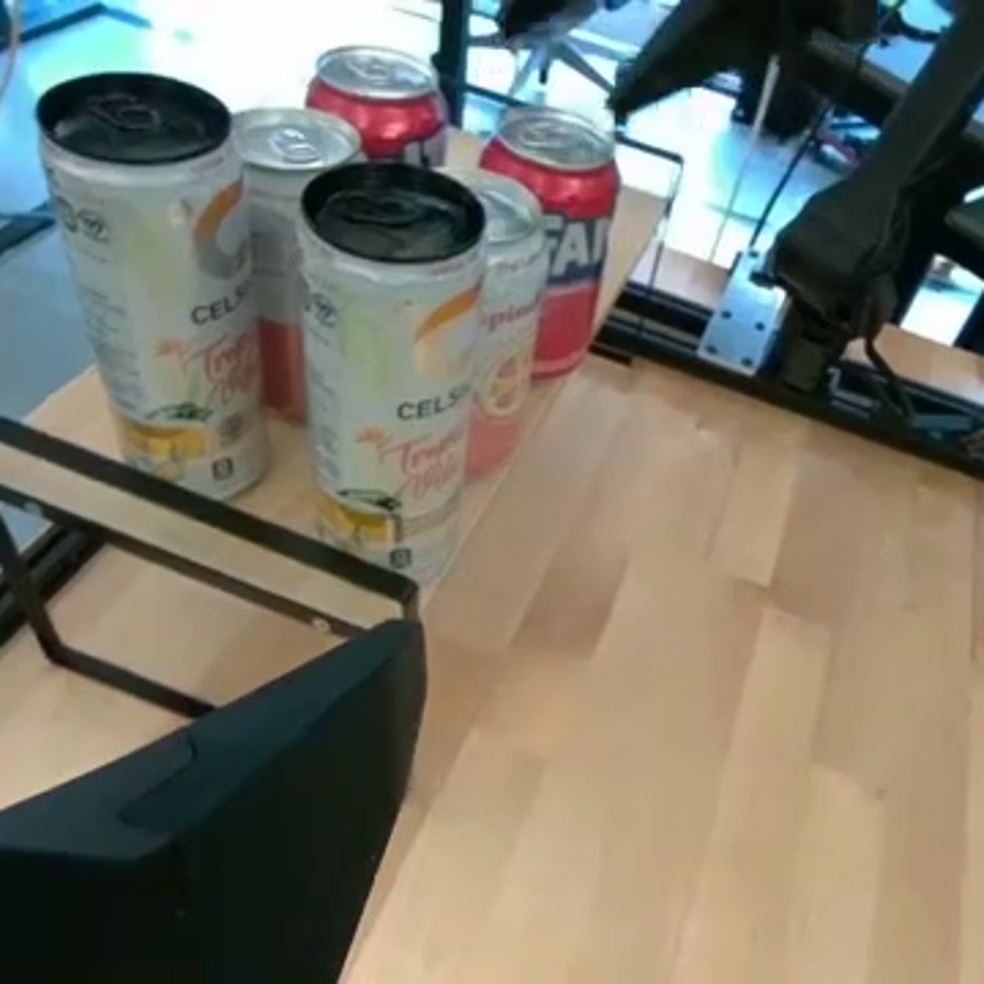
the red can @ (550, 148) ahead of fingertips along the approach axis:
31 centimeters
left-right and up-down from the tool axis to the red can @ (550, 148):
Left by 4 centimeters, up by 7 centimeters
